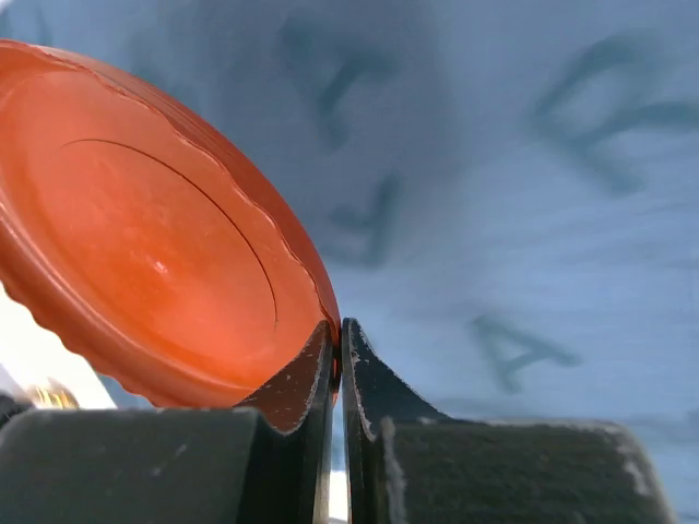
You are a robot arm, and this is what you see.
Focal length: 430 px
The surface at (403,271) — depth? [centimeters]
23.7
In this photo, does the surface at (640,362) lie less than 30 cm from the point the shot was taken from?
yes
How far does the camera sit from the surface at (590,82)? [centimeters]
16.1
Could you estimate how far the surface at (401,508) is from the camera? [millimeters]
30
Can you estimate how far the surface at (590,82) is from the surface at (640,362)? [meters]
0.140
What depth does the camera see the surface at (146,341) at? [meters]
0.206
